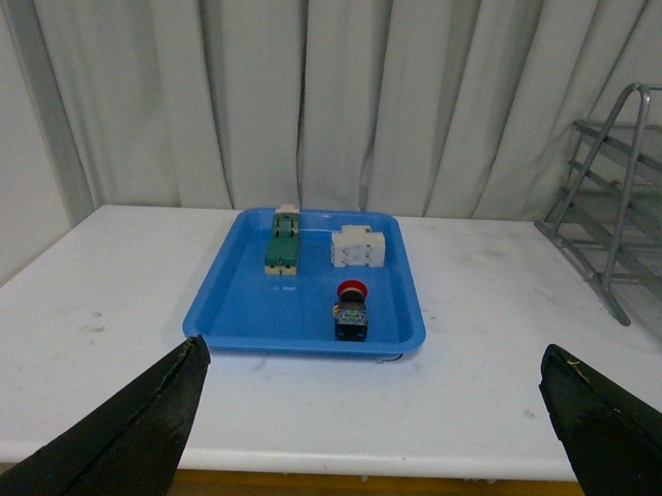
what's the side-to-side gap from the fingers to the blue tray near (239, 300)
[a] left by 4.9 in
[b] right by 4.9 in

a

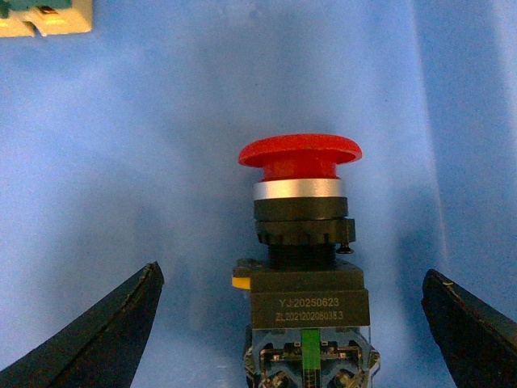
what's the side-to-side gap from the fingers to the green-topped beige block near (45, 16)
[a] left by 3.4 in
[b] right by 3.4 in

a

